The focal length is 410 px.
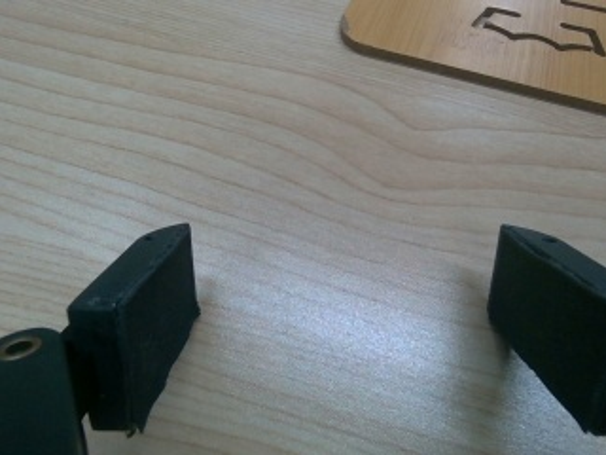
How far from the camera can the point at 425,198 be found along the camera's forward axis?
0.121 m

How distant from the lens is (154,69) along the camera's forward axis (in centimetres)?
14.8

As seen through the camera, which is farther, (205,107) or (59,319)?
(205,107)

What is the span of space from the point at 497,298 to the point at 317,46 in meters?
0.110

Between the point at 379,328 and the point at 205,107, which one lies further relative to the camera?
the point at 205,107

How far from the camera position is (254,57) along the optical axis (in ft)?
0.492

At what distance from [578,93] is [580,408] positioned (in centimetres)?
11.3

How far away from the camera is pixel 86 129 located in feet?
0.441

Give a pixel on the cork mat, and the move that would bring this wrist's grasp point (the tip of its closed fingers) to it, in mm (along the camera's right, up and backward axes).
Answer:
(552, 46), offset (81, 72, -36)

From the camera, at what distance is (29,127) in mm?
135

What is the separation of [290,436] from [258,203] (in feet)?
0.202

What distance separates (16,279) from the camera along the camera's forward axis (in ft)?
0.361

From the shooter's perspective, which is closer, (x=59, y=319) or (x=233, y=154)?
(x=59, y=319)

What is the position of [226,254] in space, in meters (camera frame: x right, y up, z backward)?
(-0.021, -0.007, -0.113)

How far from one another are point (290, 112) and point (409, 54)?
0.050 m

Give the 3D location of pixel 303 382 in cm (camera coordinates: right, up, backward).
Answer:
(0.0, -3.6, -9.7)

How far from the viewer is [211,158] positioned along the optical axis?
12.8 centimetres

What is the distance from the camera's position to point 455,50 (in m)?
0.148
